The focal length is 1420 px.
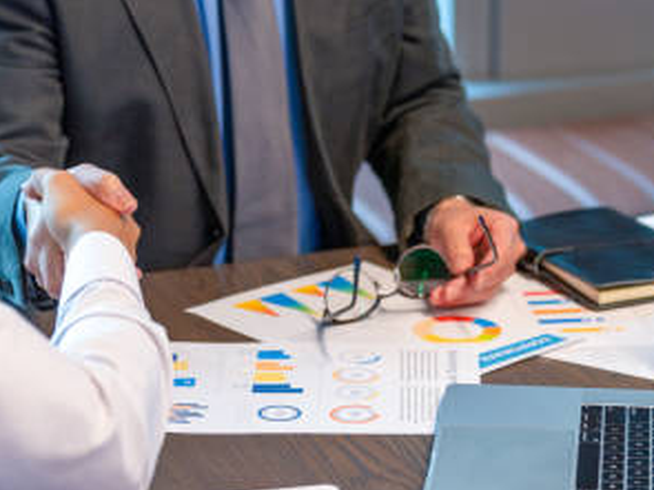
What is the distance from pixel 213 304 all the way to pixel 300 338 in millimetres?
143

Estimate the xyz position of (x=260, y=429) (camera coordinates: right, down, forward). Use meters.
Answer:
(-0.06, 0.17, 1.33)

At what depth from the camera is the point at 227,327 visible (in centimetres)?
157

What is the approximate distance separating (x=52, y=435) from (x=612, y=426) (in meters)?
0.55

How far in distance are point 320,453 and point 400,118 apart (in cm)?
92

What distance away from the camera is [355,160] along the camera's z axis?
211 cm

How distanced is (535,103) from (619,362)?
7.72 ft

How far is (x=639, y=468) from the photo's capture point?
1.21 meters

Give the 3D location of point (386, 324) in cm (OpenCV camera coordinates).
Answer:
(7, 9, 156)

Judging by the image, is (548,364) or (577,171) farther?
(577,171)

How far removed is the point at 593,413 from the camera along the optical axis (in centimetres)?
131

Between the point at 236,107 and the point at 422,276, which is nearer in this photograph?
the point at 422,276

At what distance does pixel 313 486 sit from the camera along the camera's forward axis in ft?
3.99

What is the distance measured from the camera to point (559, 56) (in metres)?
3.79

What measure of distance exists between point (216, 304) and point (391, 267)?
9.0 inches

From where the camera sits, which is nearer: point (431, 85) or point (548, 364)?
point (548, 364)

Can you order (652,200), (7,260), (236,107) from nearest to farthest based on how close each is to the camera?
(7,260), (236,107), (652,200)

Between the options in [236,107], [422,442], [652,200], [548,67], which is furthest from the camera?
[548,67]

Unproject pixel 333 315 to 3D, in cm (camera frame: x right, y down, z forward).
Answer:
(1, 8, 157)

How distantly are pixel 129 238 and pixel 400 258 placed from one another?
0.40 m

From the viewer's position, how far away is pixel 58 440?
97cm

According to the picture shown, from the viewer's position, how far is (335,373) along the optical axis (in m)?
1.44

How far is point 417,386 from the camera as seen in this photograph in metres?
1.41
